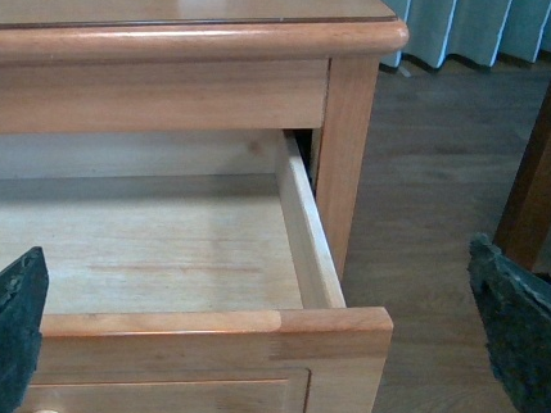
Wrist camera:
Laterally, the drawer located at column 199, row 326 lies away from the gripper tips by 1.2 centimetres to the left.
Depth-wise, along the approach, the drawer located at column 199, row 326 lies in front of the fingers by 9.8 centimetres.
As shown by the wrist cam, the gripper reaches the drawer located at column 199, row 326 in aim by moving down.
